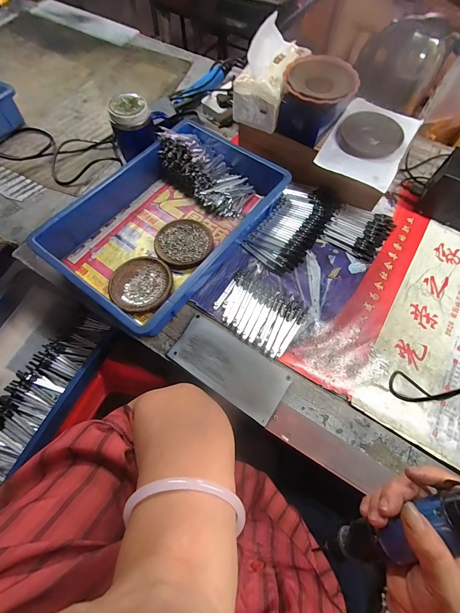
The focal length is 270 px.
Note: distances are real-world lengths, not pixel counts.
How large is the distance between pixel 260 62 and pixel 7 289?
68.6 centimetres

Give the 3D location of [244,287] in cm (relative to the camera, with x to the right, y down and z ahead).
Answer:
(2.8, -3.6, 50.9)

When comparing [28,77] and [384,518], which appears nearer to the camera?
[384,518]

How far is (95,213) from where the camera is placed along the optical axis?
535mm

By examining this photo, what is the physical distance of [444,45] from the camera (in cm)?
66.1

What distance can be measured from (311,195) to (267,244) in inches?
6.26

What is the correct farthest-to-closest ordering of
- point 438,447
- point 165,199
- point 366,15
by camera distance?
point 366,15 > point 165,199 > point 438,447

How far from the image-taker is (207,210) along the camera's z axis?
58.8 centimetres

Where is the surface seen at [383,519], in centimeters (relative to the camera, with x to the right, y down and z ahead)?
(13.8, 19.1, 24.1)

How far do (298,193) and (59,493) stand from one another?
24.49 inches

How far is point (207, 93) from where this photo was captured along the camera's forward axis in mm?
699

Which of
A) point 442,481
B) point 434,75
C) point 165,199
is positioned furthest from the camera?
point 434,75

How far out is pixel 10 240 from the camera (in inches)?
21.46

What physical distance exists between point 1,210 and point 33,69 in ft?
1.753

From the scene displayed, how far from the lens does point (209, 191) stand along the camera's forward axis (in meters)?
0.564

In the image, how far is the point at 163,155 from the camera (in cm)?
57.5

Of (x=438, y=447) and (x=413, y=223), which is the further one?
(x=413, y=223)

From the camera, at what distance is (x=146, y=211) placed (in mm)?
584

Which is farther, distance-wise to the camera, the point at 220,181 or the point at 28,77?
the point at 28,77

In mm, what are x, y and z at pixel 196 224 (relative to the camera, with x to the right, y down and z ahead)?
(-71, -172, 563)

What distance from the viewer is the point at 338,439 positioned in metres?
0.416

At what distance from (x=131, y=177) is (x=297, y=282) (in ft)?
1.332

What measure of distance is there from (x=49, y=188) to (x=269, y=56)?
20.70 inches
